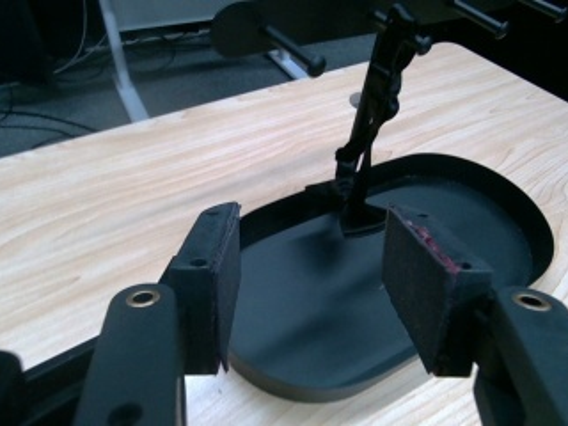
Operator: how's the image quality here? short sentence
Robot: It's a bit soft and grainy, but the main objects are easy to make out.
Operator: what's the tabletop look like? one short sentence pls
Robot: It's a light wood-grain surface.
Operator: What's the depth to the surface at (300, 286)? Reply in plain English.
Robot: In camera coordinates, the surface at (300, 286) has a depth of 29.9 cm.
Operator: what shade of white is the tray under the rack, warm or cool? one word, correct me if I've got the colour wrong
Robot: Black
